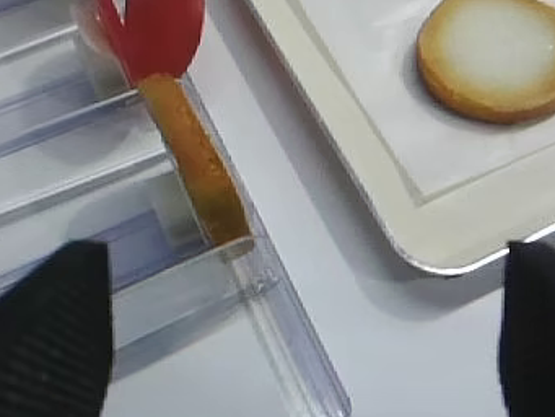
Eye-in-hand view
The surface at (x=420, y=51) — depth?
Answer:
About 463 mm.
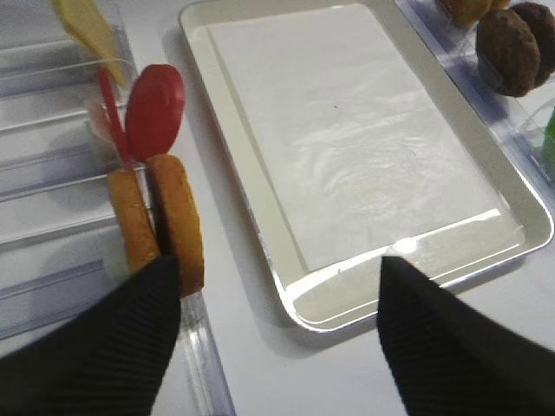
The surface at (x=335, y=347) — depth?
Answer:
About 324 mm.
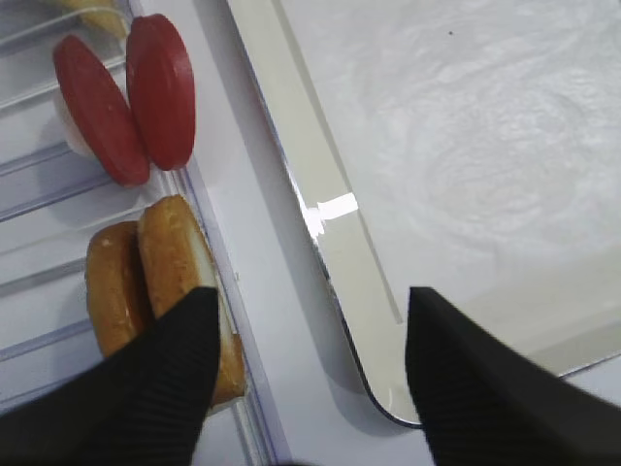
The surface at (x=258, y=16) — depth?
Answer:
About 313 mm.
